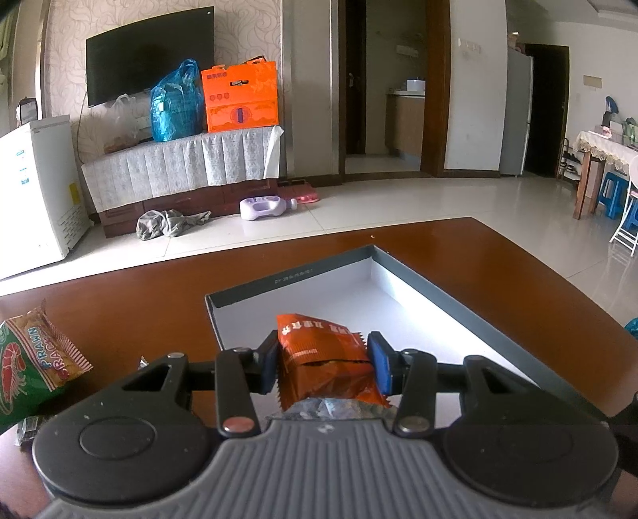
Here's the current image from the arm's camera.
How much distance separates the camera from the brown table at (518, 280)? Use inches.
It's roughly 13.5 inches from the lens.

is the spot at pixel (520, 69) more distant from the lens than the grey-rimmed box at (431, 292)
Yes

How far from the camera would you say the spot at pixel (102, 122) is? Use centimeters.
Somewhere near 153.3 centimeters.

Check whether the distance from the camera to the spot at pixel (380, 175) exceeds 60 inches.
Yes

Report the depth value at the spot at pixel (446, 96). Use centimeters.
Around 243.3 centimeters.

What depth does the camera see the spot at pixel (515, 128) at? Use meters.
It's about 2.927 meters away.

